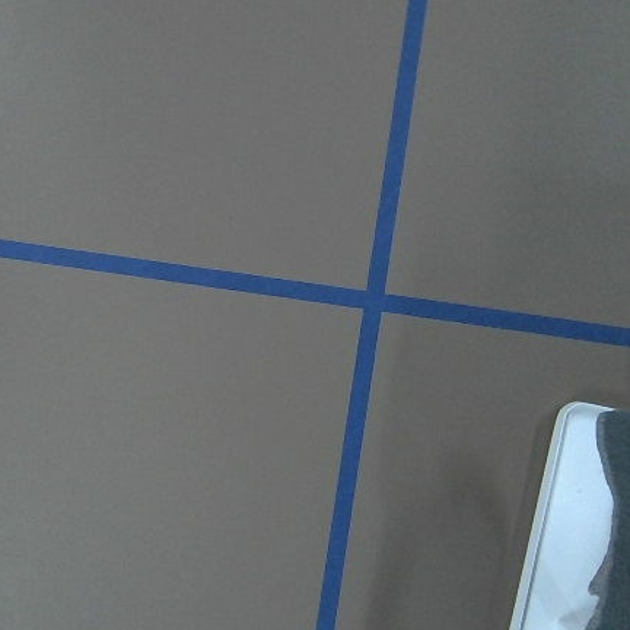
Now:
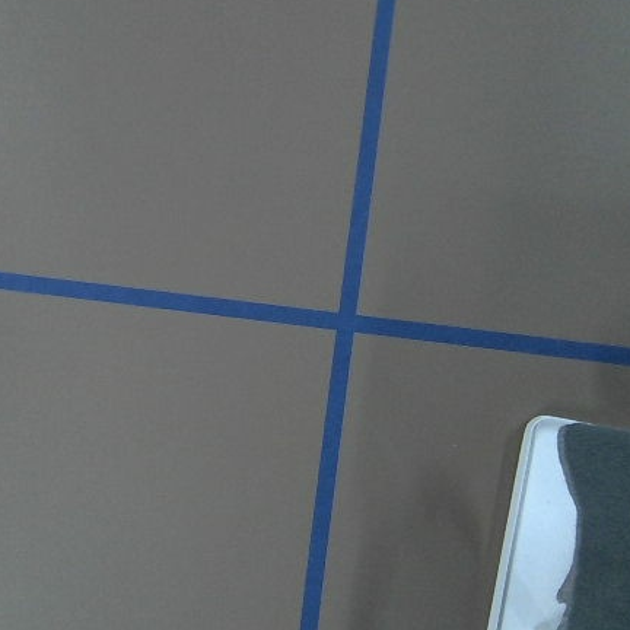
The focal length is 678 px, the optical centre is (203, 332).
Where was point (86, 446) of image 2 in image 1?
[102, 424]
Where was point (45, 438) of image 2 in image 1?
[60, 414]
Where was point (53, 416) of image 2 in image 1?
[68, 392]
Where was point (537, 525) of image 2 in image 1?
[566, 515]
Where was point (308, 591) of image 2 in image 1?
[327, 577]
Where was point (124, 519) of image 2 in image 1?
[140, 500]
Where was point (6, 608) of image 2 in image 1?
[17, 588]
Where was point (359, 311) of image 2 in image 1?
[387, 289]
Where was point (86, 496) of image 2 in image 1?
[101, 475]
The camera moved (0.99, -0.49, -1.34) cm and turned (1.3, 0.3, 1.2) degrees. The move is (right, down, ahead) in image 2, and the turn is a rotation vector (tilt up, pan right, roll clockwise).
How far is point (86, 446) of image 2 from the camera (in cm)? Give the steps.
In image 1: (102, 424)
Lens distortion: small
Without the rotation = (102, 424) rotated by (-1.3, -0.3, -1.2) degrees = (100, 442)
Parallax in x = 100 - 86 = 14 px
Pixels from centre = 100 - 203 = -103 px
Depth = (focal length * move right - pixels from centre * move ahead) / parallax = (678 * 0.99 - (-103) * (-1.34)) / 14 = (671.22 - 138.02) / 14 = 533.2 / 14 = 38.1 cm
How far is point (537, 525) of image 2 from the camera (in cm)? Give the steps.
In image 1: (566, 515)
Lens distortion: small
Without the rotation = (566, 515) rotated by (-1.3, -0.3, -1.2) degrees = (568, 523)
Parallax in x = 568 - 537 = 31 px
Pixels from centre = 568 - 203 = 365 px
Depth = (focal length * move right - pixels from centre * move ahead) / parallax = (678 * 0.99 - 365 * (-1.34)) / 31 = (671.22 - (-489.1)) / 31 = 1160.32 / 31 = 37.4 cm
